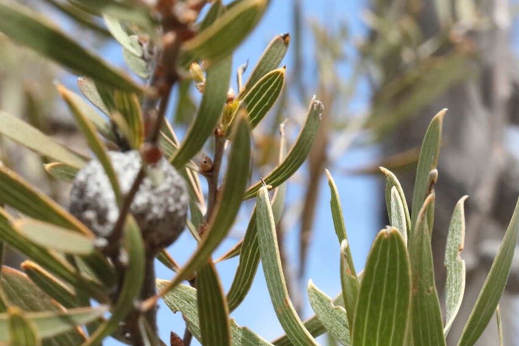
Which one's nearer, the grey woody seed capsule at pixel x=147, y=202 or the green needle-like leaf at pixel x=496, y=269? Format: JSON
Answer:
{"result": "grey woody seed capsule"}
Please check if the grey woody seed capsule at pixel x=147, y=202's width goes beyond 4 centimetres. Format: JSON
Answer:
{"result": false}
